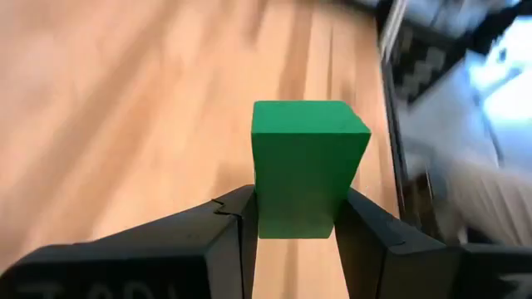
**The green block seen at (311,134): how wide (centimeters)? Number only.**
3

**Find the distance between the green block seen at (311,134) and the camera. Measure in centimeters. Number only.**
8

